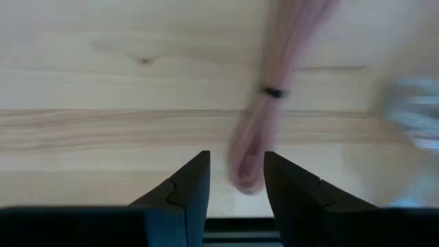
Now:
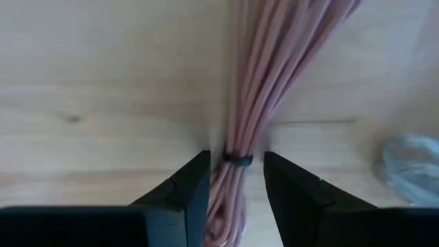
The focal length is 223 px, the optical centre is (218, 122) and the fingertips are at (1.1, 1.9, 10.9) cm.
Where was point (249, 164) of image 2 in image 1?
[283, 98]
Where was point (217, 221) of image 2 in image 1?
[249, 158]
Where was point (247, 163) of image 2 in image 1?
[281, 96]
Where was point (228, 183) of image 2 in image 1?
[261, 118]
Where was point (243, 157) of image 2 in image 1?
[278, 93]
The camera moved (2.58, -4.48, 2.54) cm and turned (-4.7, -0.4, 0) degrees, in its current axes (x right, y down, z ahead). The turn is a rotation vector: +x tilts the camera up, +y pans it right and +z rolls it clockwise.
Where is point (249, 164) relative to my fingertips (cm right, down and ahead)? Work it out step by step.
In image 1: (283, 98)
Lens distortion: small
With the camera's turn undone = (283, 98) rotated by (4.7, 0.4, 0) degrees = (286, 79)
Parallax in y = 79 - 164 = -85 px
Pixels from centre = 79 - 122 = -43 px
Depth = (focal length * move down - pixels from centre * move ahead) / parallax = (223 * (-4.48) - (-43) * 2.54) / (-85) = (-999.04 - (-109.22)) / (-85) = -889.82 / (-85) = 10.5 cm
Right of the camera = (x - centre x) * depth / focal length = (249 - 218) * 10.5 / 223 = 1.5 cm
Down from the camera = (y - centre y) * depth / focal length = (164 - 122) * 10.5 / 223 = 2.0 cm
From the fingertips = (right, down, depth) - fingertips = (1.5, 2.0, 10.5) - (1.1, 1.9, 10.9) = (0.4, 0.1, -0.4) cm
Between the fingers? yes
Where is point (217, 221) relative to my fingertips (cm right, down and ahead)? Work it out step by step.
In image 1: (249, 158)
Lens distortion: small
With the camera's turn undone = (249, 158) rotated by (4.7, 0.4, 0) degrees = (250, 139)
Parallax in y = 139 - 221 = -82 px
Pixels from centre = 139 - 122 = 17 px
Depth = (focal length * move down - pixels from centre * move ahead) / parallax = (223 * (-4.48) - 17 * 2.54) / (-82) = (-999.04 - 43.18) / (-82) = -1042.22 / (-82) = 12.7 cm
Right of the camera = (x - centre x) * depth / focal length = (217 - 218) * 12.7 / 223 = -0.1 cm
Down from the camera = (y - centre y) * depth / focal length = (221 - 122) * 12.7 / 223 = 5.6 cm
From the fingertips = (right, down, depth) - fingertips = (-0.1, 5.6, 12.7) - (1.1, 1.9, 10.9) = (-1.2, 3.7, 1.8) cm
Between the fingers? no
